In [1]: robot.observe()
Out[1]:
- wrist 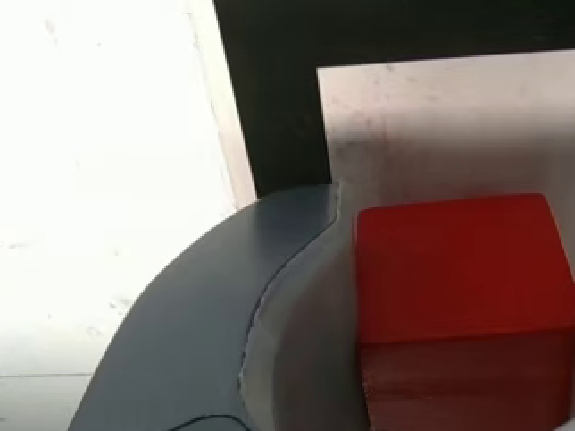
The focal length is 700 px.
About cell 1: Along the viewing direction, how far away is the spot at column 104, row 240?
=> 0.179 meters.
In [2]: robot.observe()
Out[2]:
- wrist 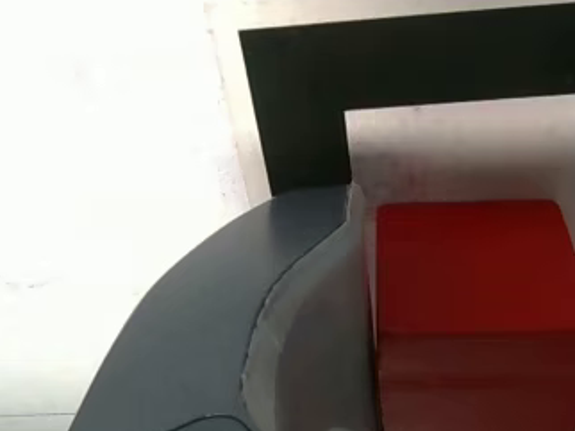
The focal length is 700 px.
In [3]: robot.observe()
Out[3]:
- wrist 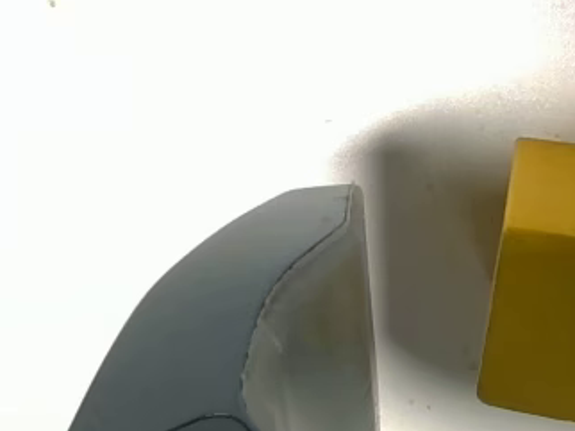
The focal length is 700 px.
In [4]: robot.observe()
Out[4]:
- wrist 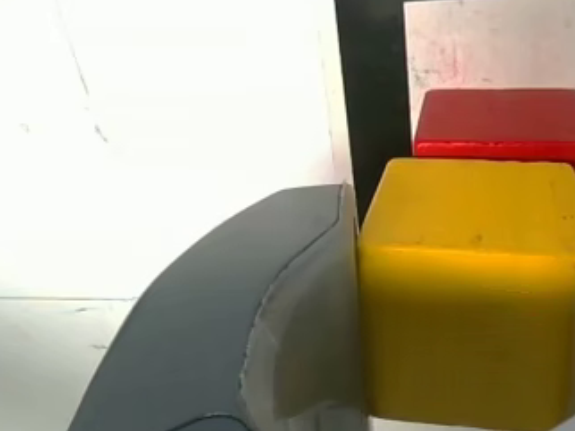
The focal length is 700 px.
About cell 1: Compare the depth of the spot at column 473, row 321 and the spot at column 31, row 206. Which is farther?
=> The spot at column 31, row 206.
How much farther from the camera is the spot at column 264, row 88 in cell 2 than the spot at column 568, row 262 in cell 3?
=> 0.031 meters.
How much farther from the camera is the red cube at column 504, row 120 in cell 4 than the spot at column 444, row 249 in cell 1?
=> 0.031 meters.
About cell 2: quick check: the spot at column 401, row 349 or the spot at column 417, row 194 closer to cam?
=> The spot at column 401, row 349.
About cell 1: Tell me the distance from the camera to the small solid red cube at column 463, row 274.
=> 0.126 meters.
